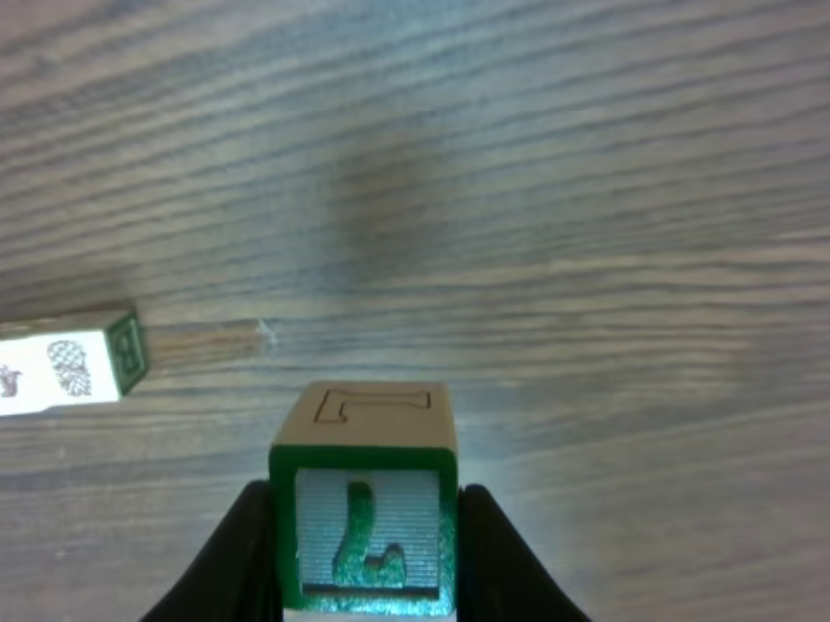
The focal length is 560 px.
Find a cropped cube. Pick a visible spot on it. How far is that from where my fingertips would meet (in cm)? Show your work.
Where the fingertips would meet: at (386, 514), depth ≈ 9.5 cm
Cropped cube: at (363, 455), depth ≈ 8.0 cm
Ahead = object depth − fingertip depth = 8.0 − 9.5 = -1.5 cm
Right of the fingertips ≈ -0.3 cm
Down from the fingertips ≈ -1.4 cm
Total distance = √(ahead² + right² + down²) = √((-1.5)² + (-0.3)² + (-1.4)²) = 2.1 cm
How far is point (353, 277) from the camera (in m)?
0.23
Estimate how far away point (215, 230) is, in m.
0.23
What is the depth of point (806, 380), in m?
0.25
